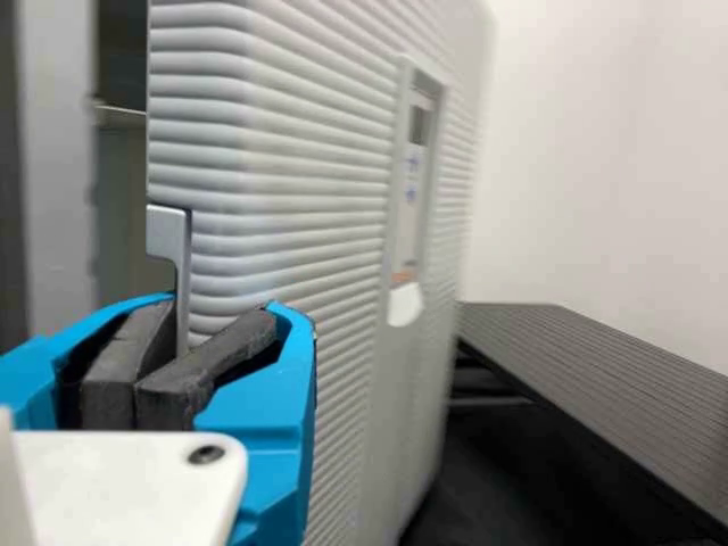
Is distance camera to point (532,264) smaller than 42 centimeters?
No.
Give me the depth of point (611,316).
73.9 centimeters.
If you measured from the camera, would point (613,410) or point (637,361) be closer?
Point (613,410).
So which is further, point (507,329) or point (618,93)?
Point (618,93).
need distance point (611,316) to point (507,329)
25.2 centimeters.
